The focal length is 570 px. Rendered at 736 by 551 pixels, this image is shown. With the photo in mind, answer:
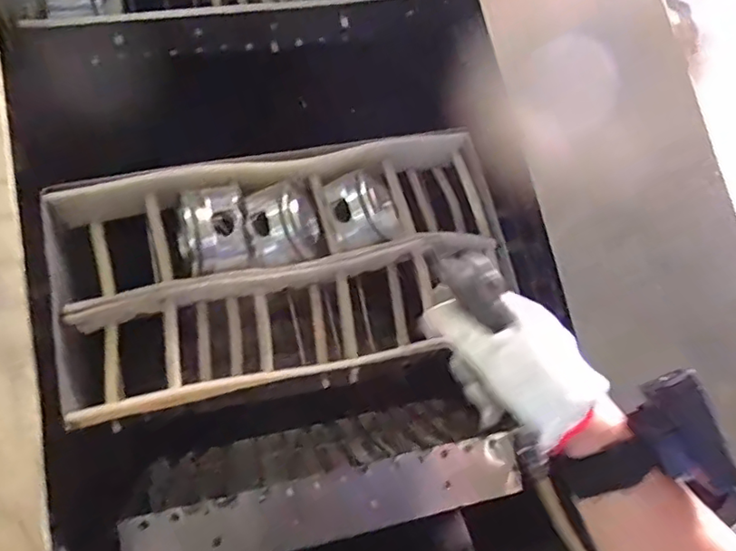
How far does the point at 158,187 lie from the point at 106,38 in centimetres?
18.4

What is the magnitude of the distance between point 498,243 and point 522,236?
4.3 cm

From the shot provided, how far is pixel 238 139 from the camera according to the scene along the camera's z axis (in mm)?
705

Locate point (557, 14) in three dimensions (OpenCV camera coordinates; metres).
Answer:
(0.255, -0.351, 0.761)

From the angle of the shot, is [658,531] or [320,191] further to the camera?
[320,191]

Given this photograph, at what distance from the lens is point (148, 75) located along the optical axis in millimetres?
636

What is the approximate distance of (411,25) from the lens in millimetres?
706

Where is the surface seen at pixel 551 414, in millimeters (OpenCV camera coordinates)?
(121, 91, 372)

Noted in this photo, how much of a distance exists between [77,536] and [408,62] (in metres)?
0.721

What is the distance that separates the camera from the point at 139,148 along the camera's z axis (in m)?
0.659

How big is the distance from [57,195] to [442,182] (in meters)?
0.393

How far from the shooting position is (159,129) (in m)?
0.662

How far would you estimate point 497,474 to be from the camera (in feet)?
2.033

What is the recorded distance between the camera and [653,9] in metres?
0.596

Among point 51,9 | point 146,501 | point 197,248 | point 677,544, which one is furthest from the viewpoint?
point 146,501

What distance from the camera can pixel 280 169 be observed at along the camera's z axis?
580 millimetres

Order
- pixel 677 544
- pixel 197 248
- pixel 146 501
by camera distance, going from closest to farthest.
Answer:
pixel 677 544 → pixel 197 248 → pixel 146 501

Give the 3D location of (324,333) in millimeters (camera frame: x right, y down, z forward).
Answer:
(-44, 60, 581)

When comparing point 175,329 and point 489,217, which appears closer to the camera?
point 175,329

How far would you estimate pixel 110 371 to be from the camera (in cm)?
53.3

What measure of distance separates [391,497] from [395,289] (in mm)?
221

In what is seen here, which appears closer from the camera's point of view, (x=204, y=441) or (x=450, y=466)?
(x=450, y=466)

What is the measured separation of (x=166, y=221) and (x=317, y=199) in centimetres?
15.0
